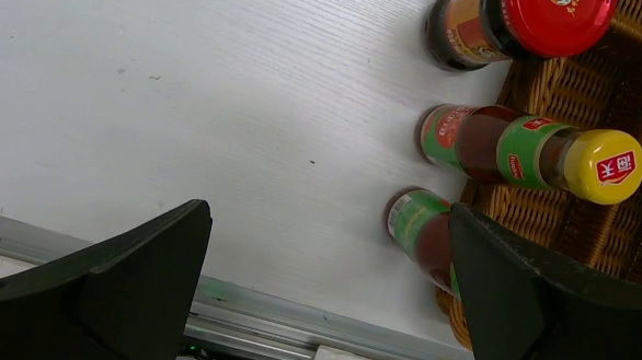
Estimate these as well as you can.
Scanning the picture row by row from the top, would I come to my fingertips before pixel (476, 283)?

Yes.

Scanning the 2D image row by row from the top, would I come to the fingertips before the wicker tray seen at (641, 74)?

No.

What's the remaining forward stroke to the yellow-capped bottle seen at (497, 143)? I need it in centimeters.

Around 8cm to go.

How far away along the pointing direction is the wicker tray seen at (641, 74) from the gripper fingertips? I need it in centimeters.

20cm more.

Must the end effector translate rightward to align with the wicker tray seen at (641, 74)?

Yes.

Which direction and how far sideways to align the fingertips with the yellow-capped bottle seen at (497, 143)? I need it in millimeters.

93mm to the right or so.

